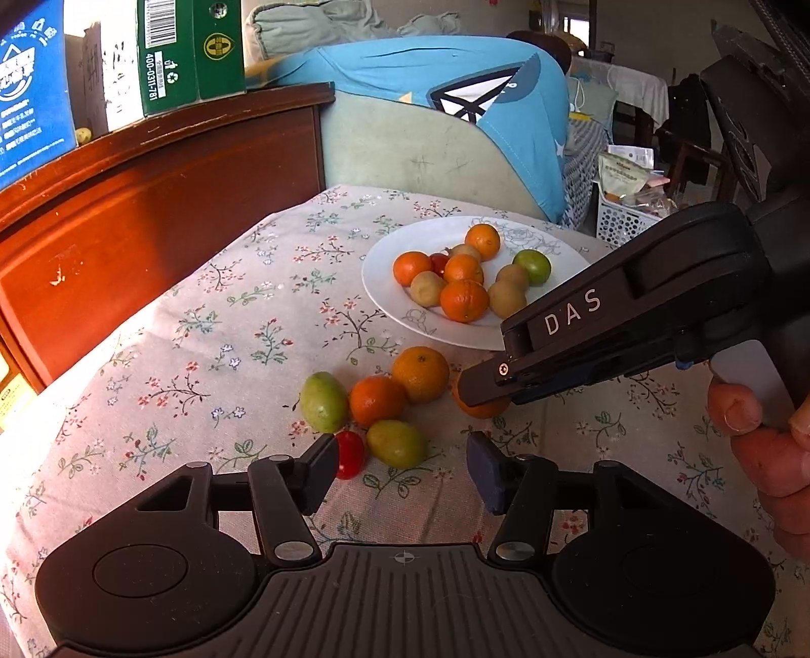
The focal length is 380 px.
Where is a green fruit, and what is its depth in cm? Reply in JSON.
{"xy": [324, 401], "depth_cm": 19.4}
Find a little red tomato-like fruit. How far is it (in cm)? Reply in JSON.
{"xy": [350, 444], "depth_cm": 18.2}
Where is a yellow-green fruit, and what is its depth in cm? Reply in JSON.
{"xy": [513, 273], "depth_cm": 27.7}
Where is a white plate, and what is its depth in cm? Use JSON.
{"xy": [429, 236], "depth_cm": 35.9}
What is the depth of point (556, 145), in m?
0.35
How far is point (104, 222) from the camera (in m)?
0.24
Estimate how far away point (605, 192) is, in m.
1.04
